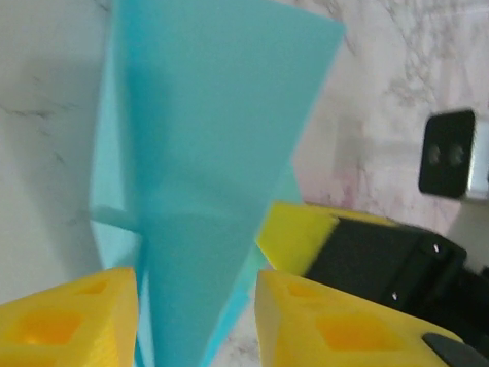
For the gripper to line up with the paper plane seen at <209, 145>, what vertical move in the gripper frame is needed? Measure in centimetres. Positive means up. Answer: 0.9
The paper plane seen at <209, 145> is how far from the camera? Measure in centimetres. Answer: 14.1
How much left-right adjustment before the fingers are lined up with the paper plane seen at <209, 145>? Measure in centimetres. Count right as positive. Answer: 0.4
